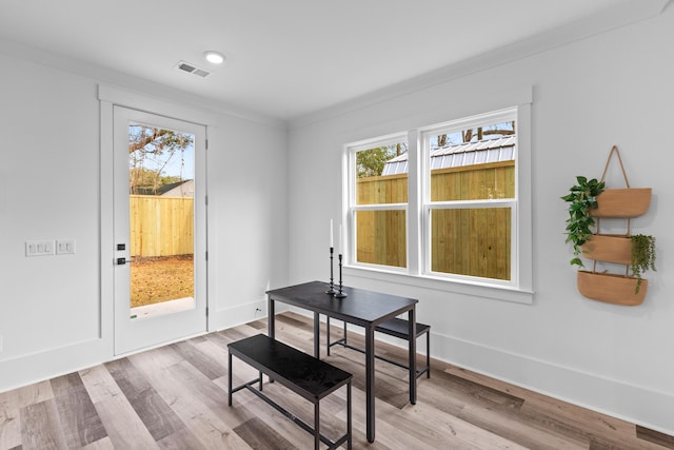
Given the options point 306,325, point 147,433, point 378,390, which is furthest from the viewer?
point 306,325

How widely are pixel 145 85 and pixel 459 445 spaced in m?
3.73

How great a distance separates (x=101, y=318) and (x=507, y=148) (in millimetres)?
3727

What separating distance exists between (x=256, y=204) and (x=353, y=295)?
2095mm

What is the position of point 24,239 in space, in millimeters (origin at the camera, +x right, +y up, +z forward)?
(-2371, -112, 2523)

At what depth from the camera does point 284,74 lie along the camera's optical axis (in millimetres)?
2982

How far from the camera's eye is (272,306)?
8.47ft

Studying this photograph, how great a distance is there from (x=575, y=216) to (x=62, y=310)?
3.89 meters

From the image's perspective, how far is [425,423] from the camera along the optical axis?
6.81 ft

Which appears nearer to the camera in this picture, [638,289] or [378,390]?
[638,289]

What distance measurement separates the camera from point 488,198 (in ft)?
9.21

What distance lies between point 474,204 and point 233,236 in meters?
2.62

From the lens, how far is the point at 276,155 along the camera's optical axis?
14.2 feet

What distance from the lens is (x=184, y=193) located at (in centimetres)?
343

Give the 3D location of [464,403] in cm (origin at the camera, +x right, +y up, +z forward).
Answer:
(88, -123, 229)

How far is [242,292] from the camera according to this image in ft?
13.0

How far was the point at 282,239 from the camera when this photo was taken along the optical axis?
443 centimetres

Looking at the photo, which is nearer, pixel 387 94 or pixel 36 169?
pixel 36 169

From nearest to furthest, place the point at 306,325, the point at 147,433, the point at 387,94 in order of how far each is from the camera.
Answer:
the point at 147,433 < the point at 387,94 < the point at 306,325

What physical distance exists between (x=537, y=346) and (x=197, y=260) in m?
3.21

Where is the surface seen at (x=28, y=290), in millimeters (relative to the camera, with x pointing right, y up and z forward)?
(-2363, -501, 2549)

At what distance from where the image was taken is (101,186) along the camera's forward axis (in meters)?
2.88

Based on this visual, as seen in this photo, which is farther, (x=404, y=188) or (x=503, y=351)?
(x=404, y=188)
